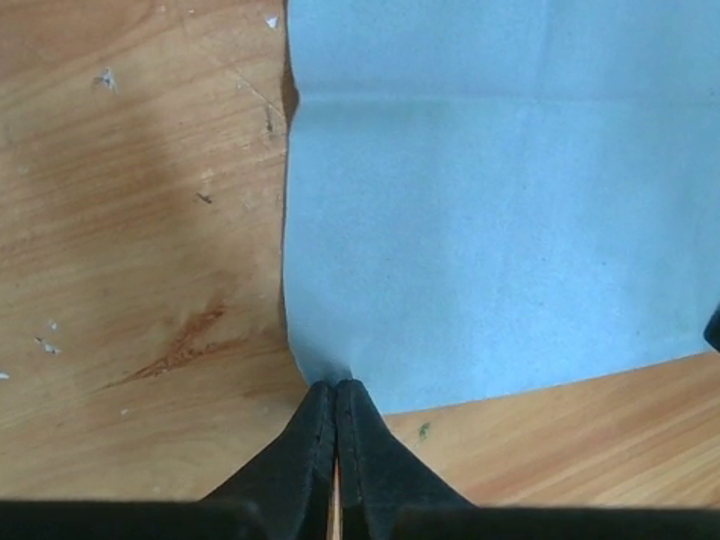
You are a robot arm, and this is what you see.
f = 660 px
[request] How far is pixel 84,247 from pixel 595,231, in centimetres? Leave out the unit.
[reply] 11.5
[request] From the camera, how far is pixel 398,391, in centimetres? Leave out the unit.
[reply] 15.7
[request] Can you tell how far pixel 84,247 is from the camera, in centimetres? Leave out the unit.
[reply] 11.9
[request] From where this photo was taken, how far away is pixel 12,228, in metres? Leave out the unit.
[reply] 0.113
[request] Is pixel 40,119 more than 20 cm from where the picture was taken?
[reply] no
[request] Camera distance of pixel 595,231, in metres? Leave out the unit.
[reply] 0.160
